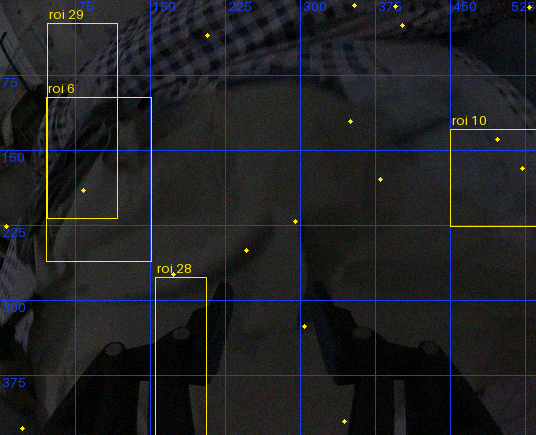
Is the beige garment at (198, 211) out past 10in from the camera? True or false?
False.
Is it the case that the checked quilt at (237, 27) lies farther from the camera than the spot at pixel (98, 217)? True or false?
True.
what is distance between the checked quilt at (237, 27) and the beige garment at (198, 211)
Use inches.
17.6in.
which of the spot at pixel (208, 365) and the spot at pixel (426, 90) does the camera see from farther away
The spot at pixel (426, 90).
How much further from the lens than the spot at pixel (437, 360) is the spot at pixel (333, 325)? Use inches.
1.1in.
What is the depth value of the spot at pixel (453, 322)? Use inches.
4.7in.
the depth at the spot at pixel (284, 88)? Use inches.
7.1in.
